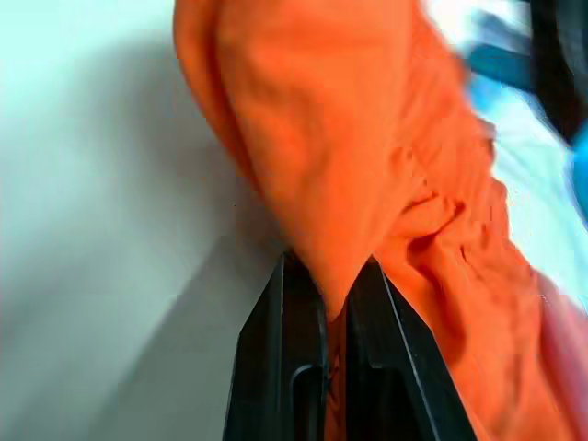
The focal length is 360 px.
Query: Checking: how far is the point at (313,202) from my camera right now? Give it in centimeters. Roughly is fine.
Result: 6 centimeters
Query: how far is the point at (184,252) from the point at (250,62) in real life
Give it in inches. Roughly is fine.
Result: 2 inches
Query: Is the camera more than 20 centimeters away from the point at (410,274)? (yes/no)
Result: No
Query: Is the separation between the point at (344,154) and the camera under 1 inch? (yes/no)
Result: No
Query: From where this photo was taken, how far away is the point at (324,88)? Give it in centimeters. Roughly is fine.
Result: 7 centimeters
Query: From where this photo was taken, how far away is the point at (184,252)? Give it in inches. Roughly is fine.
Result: 4 inches
